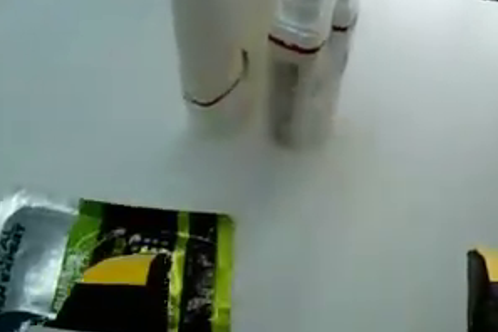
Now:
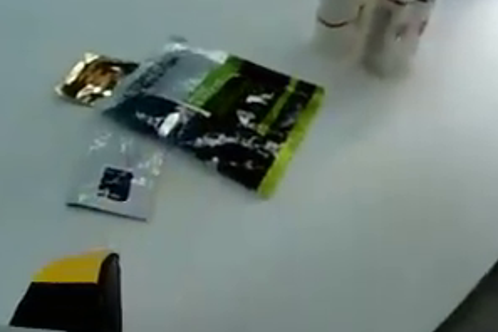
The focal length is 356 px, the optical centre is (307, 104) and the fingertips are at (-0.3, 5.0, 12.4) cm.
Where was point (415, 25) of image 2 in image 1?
[333, 69]
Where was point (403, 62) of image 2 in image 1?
[324, 122]
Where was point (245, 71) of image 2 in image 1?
[111, 221]
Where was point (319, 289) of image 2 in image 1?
out of view
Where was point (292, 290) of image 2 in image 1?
out of view
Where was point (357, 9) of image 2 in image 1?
[240, 59]
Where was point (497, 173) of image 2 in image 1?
[485, 218]
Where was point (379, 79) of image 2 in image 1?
[295, 151]
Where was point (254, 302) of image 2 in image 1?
out of view
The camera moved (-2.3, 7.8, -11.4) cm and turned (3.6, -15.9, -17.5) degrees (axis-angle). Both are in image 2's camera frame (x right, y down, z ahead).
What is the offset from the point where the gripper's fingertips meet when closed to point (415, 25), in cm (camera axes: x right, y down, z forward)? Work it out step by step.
In image 1: (333, 69)
Lens distortion: small
Corrected for the turn = (333, 69) rotated by (-3.6, 15.9, 17.5) degrees = (442, 115)
Disparity in y = 115 - 25 = 90 px
Pixels from centre = 115 - 104 = 11 px
Depth = (focal length * move down - pixels from centre * move ahead) / disparity = (356 * 7.8 - 11 * (-11.4)) / 90 = (2776.8 - (-125.4)) / 90 = 2902.2 / 90 = 32.2 cm
Right of the camera ~ 10.3 cm
Down from the camera ~ -7.5 cm
From the fingertips = (right, down, depth) - fingertips = (10.3, -7.5, 32.2) - (-0.3, 5.0, 12.4) = (10.6, -12.5, 19.8) cm
If I closed now, would that point be between the fingertips? no
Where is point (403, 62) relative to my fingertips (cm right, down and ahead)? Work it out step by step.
In image 1: (324, 122)
Lens distortion: small
Corrected for the turn = (324, 122) rotated by (-3.6, 15.9, 17.5) degrees = (416, 166)
Disparity in y = 166 - 62 = 104 px
Pixels from centre = 166 - 104 = 62 px
Depth = (focal length * move down - pixels from centre * move ahead) / disparity = (356 * 7.8 - 62 * (-11.4)) / 104 = (2776.8 - (-706.8)) / 104 = 3483.6 / 104 = 33.5 cm
Right of the camera ~ 9.3 cm
Down from the camera ~ -4.1 cm
From the fingertips = (right, down, depth) - fingertips = (9.3, -4.1, 33.5) - (-0.3, 5.0, 12.4) = (9.6, -9.1, 21.1) cm
If I closed now, would that point be between the fingertips? no
